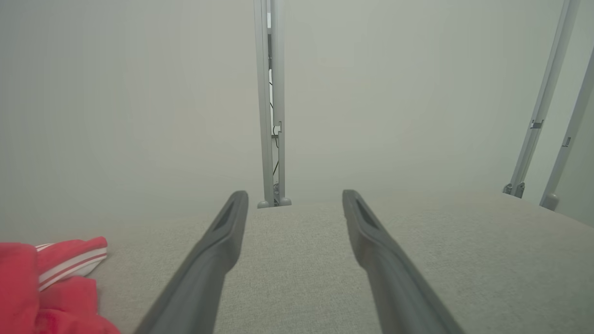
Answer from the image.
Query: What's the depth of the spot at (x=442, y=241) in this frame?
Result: Around 362 millimetres.
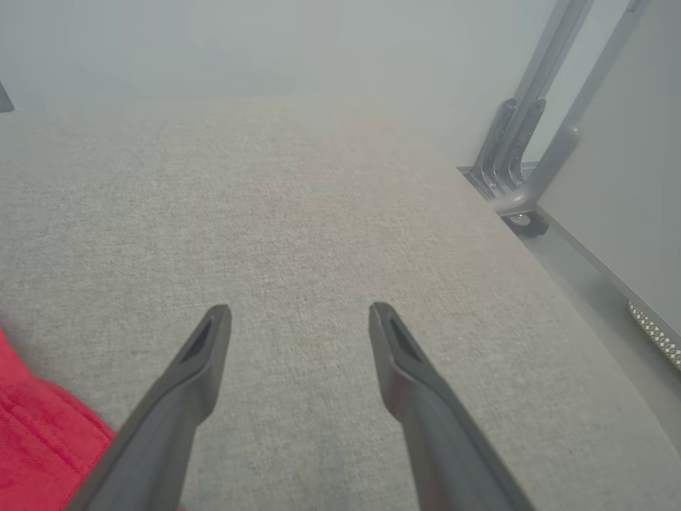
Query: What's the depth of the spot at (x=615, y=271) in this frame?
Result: Around 641 millimetres.
